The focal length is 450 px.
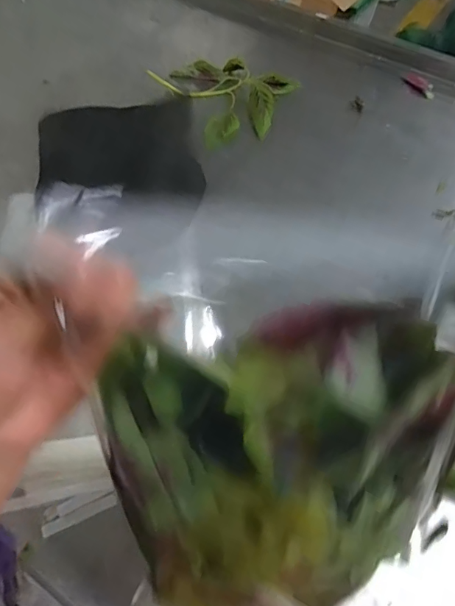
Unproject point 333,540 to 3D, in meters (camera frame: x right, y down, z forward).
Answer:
(0.043, 0.098, 0.187)

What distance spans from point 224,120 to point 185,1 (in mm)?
415

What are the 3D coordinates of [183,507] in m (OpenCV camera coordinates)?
(-0.018, 0.084, 0.187)

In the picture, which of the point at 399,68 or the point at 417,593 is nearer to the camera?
the point at 417,593

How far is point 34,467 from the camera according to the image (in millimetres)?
491

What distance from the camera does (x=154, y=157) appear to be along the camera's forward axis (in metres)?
0.800

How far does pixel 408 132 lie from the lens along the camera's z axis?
0.813 meters

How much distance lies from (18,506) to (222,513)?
1.209 ft

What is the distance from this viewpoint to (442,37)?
1.684m

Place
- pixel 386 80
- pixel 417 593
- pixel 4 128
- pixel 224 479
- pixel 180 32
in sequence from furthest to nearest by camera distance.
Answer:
pixel 180 32 → pixel 386 80 → pixel 4 128 → pixel 417 593 → pixel 224 479

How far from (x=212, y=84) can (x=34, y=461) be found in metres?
0.753

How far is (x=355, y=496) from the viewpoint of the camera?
0.578 feet

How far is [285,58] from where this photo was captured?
911 millimetres

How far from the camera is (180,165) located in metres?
0.785

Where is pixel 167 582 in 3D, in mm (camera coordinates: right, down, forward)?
(-31, 146, 237)

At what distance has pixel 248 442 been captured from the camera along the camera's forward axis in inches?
6.42

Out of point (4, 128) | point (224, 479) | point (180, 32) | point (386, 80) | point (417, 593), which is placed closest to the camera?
point (224, 479)

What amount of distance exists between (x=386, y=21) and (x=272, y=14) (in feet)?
5.800

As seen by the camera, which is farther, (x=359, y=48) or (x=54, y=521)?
(x=359, y=48)

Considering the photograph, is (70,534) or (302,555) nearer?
(302,555)

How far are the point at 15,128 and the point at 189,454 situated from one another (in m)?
0.794

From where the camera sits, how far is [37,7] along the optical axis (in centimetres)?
100.9

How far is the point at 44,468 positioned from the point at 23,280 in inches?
15.38
